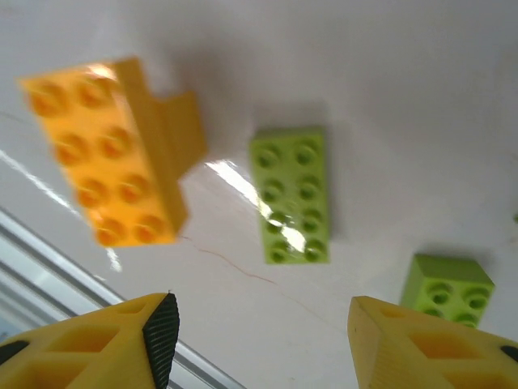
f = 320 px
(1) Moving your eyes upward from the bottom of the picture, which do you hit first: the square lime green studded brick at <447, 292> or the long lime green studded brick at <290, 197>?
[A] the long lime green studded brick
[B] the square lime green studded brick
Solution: [B] the square lime green studded brick
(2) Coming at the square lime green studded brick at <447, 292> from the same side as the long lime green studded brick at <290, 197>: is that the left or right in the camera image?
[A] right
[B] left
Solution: [B] left
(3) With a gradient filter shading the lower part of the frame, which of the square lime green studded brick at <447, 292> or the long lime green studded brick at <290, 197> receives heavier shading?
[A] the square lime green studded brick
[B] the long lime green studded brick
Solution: [A] the square lime green studded brick
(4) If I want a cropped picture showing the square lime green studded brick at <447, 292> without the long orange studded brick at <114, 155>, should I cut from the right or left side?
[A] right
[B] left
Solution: [B] left
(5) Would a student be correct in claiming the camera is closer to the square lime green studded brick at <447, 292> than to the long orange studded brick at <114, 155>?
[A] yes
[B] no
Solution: [B] no
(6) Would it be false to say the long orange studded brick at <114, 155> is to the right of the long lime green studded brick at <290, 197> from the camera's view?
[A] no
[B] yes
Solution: [B] yes
